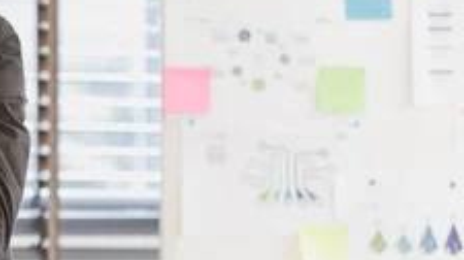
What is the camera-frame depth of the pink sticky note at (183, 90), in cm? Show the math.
Edges: (162, 90), (211, 90)
True span across the view ≈ 8.5 cm
Span in pixels = 211 - 162 = 49 px
Focal length ≈ 3500 px
Distance = focal length * true span / span in pixels = 3500 * 8.5 / 49 = 607.1 cm
